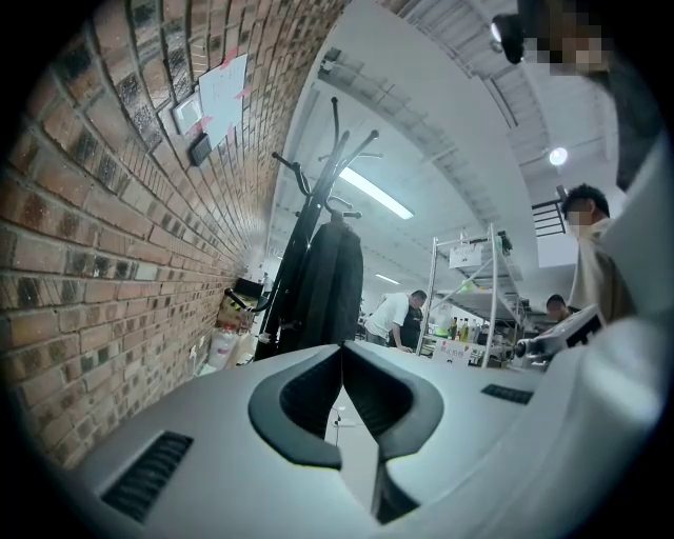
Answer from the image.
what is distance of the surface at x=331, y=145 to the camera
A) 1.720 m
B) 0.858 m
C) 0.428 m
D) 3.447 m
A) 1.720 m
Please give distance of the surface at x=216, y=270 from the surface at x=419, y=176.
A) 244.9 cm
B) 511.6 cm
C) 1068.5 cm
A) 244.9 cm
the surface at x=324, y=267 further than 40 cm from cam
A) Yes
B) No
B) No
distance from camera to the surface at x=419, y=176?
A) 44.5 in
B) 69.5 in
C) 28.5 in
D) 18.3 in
B) 69.5 in
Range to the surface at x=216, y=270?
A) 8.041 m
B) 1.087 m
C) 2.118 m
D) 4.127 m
B) 1.087 m
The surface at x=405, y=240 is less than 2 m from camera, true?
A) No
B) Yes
A) No
